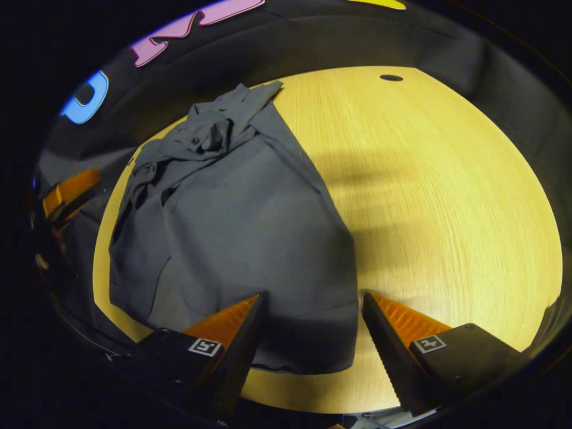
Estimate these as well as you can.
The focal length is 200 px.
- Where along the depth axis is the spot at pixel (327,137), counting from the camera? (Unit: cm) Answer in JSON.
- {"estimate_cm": 24.0}
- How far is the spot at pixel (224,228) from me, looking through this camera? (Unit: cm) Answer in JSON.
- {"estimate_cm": 21.2}
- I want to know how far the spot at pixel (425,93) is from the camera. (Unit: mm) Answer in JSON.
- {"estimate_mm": 230}
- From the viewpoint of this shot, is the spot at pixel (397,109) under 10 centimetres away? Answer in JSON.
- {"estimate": false}
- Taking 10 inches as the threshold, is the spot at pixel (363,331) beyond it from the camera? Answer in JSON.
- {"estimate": false}
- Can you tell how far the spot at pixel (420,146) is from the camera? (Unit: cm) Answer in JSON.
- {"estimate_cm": 18.2}
